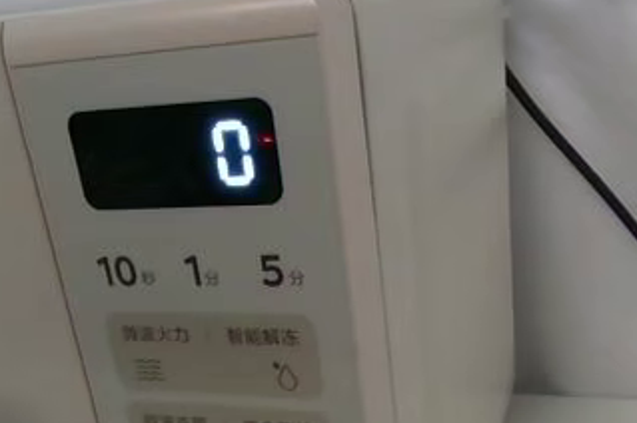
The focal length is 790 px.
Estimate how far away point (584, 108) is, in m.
0.432
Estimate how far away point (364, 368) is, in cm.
19.3
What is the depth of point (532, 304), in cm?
49.5
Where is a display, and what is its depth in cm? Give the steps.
Pixel: (186, 154)
Edge pixels: (171, 106), (178, 205)
Size in the image = √((178 − 171)² + (205 − 106)²) = 99 px
Actual size ≈ 2.3 cm
Depth = focal length × actual size / size in the image = 790 × 2.3 / 99 = 18.4 cm
